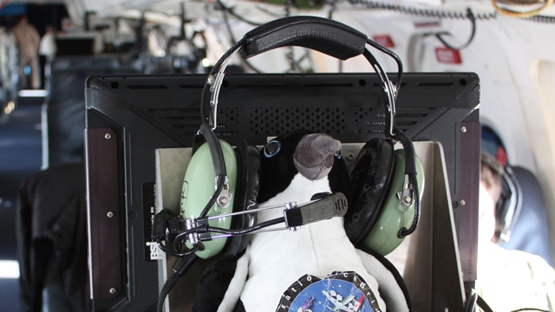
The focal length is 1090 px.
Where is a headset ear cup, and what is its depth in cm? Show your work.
Pixel: (205, 192)
Endpoints: (206, 258), (209, 146)
Size in the image = sqrt((209 - 206)^2 + (258 - 146)^2) = 112 px
Real size ≈ 9.9 cm
Distance from the camera = focal length * real size / size in the image = 1090 * 9.9 / 112 = 96.3 cm
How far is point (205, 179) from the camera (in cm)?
95.4
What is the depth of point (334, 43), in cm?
96.7
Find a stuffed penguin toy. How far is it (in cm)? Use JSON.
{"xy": [307, 308], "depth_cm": 92.4}
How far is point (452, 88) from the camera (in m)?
1.087
